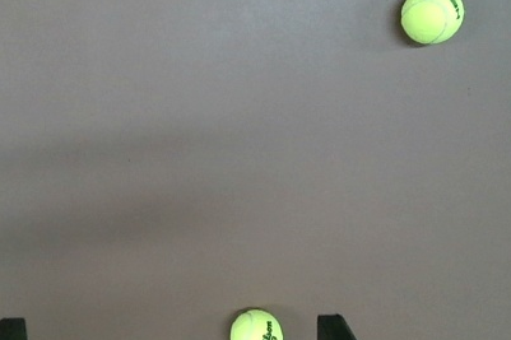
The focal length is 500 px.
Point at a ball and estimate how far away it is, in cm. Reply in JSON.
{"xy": [256, 336], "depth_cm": 61.1}
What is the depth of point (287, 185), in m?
0.637
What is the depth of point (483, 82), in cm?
61.1
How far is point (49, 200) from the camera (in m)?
0.645
